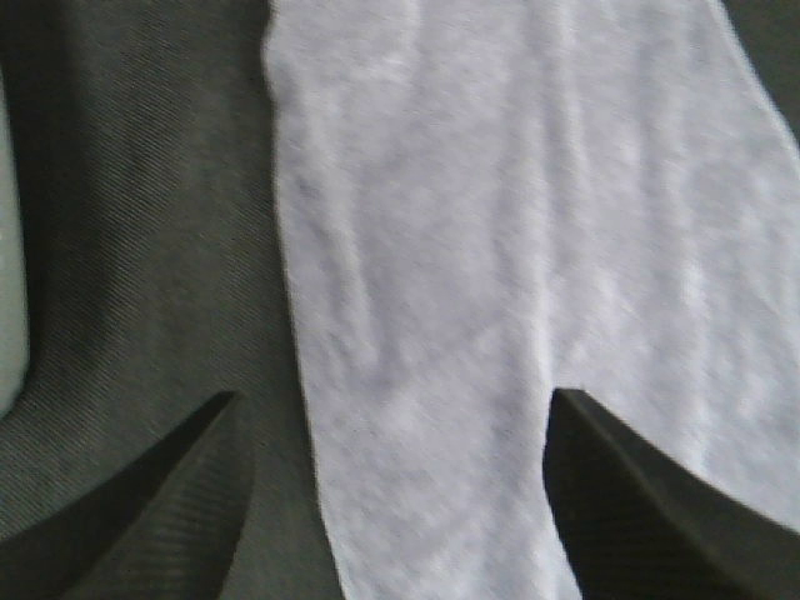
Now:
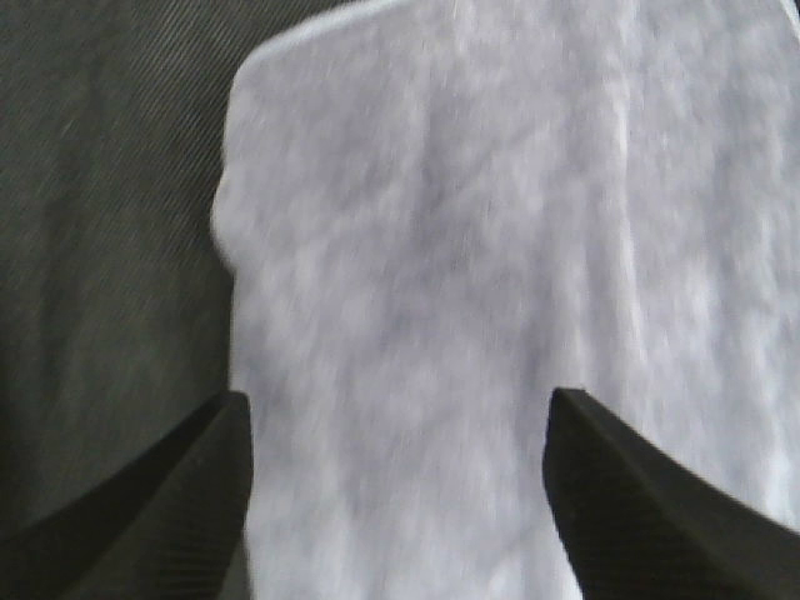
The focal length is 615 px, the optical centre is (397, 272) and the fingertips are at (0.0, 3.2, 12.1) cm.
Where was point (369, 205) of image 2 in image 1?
[381, 63]
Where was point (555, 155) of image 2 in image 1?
[517, 42]
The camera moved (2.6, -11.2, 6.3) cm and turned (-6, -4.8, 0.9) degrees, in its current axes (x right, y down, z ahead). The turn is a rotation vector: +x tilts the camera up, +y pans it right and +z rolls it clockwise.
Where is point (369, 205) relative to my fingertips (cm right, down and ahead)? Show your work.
Same point in image 1: (381, 63)
Lens distortion: small
Corrected for the turn = (381, 63) rotated by (6, 4.8, -0.9) degrees = (429, -12)
Parallax in y = -12 - 205 = -217 px
Pixels from centre = -12 - 272 = -284 px
Depth = (focal length * move down - pixels from centre * move ahead) / parallax = (615 * (-11.2) - (-284) * 6.3) / (-217) = (-6888 - (-1789.2)) / (-217) = -5098.8 / (-217) = 23.5 cm
Right of the camera = (x - centre x) * depth / focal length = (369 - 397) * 23.5 / 615 = -1.1 cm
Down from the camera = (y - centre y) * depth / focal length = (205 - 272) * 23.5 / 615 = -2.6 cm
Offset = (right, down, depth) - fingertips = (-1.1, -2.6, 23.5) - (0.0, 3.2, 12.1) = (-1.1, -5.8, 11.4) cm
Would closing now pinch that exact spot? no
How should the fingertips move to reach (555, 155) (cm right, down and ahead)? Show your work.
Same point in image 1: (517, 42)
Lens distortion: small
Corrected for the turn = (517, 42) rotated by (6, 4.8, -0.9) degrees = (574, -43)
Parallax in y = -43 - 155 = -198 px
Pixels from centre = -43 - 272 = -315 px
Depth = (focal length * move down - pixels from centre * move ahead) / parallax = (615 * (-11.2) - (-315) * 6.3) / (-198) = (-6888 - (-1984.5)) / (-198) = -4903.5 / (-198) = 24.8 cm
Right of the camera = (x - centre x) * depth / focal length = (555 - 397) * 24.8 / 615 = 6.4 cm
Down from the camera = (y - centre y) * depth / focal length = (155 - 272) * 24.8 / 615 = -4.7 cm
Offset = (right, down, depth) - fingertips = (6.4, -4.7, 24.8) - (0.0, 3.2, 12.1) = (6.4, -7.9, 12.7) cm
Would closing now pinch that exact spot? no
